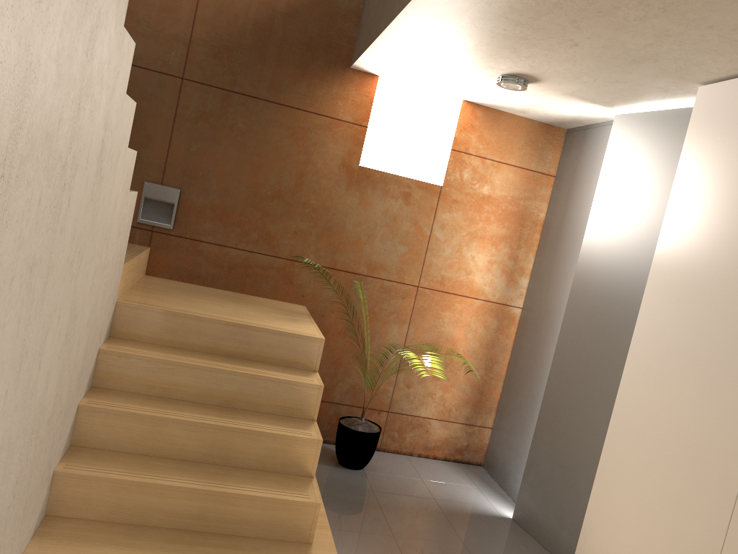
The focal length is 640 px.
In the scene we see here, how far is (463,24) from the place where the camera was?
2866 mm

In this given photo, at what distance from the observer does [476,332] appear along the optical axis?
4598 mm

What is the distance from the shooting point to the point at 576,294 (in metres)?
3.75

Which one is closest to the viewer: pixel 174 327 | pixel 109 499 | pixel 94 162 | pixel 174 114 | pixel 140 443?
pixel 94 162

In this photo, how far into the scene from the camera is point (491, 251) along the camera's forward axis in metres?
4.54

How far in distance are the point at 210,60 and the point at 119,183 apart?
69.0 inches

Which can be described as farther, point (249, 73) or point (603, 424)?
point (249, 73)

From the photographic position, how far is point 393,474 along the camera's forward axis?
420 centimetres

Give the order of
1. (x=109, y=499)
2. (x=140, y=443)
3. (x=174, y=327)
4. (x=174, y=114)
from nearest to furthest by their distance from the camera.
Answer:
1. (x=109, y=499)
2. (x=140, y=443)
3. (x=174, y=327)
4. (x=174, y=114)

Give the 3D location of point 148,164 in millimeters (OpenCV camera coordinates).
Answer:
(-1383, -706, 4002)

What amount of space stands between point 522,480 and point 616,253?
4.88 feet

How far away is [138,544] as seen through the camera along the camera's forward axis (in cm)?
239

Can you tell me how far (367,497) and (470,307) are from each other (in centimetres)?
153

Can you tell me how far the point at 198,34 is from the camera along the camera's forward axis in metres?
3.97

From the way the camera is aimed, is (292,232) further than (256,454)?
Yes

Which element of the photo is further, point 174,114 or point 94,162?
point 174,114

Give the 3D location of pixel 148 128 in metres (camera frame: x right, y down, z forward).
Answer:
(-1.37, -0.92, 3.98)

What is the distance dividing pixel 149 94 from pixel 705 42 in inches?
120

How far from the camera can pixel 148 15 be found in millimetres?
3896

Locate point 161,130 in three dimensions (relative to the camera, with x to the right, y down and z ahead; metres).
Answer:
(-1.30, -0.91, 3.99)

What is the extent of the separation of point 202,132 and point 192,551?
256 centimetres

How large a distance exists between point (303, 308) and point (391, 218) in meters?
0.86

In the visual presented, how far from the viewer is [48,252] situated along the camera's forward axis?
1.73m
